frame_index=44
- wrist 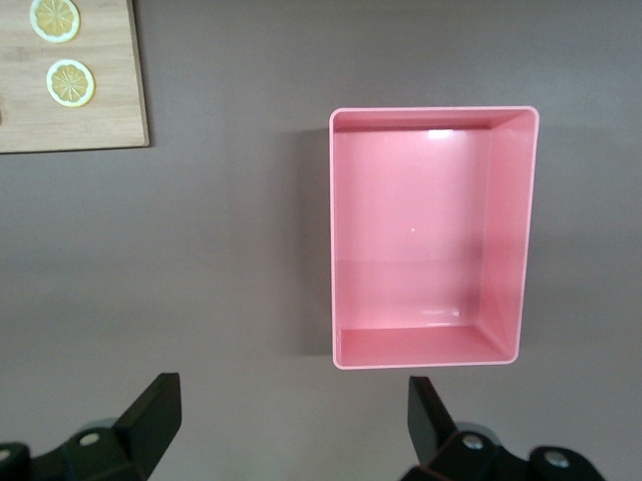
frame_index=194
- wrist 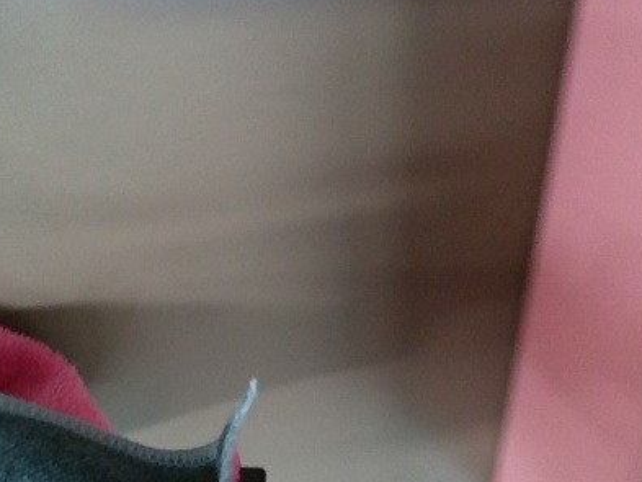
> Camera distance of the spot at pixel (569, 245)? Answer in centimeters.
~22.1cm
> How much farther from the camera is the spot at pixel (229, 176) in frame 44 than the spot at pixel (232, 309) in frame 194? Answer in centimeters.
31.0cm
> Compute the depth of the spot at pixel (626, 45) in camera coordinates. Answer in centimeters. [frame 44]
~52.3cm
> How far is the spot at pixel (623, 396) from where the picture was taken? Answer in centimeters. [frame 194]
~19.2cm
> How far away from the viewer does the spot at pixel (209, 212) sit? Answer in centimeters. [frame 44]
~55.3cm
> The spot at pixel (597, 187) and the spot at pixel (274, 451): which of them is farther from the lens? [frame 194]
the spot at pixel (274, 451)
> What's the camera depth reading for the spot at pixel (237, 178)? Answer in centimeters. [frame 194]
~20.9cm
